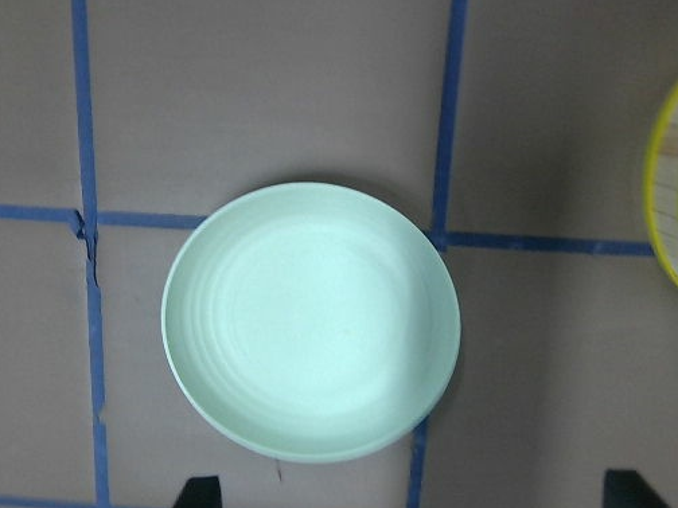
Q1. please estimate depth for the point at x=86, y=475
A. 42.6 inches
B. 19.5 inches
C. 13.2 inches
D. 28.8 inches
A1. B

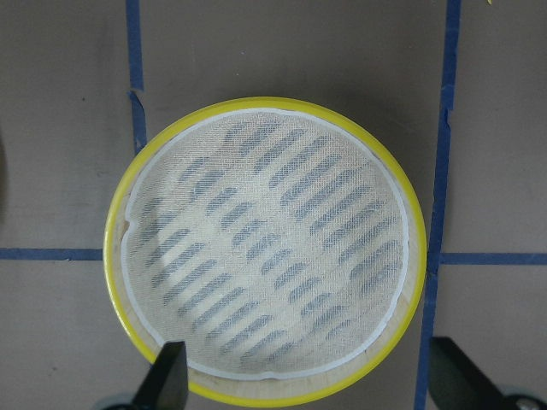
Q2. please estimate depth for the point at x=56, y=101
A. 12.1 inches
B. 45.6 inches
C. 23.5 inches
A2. A

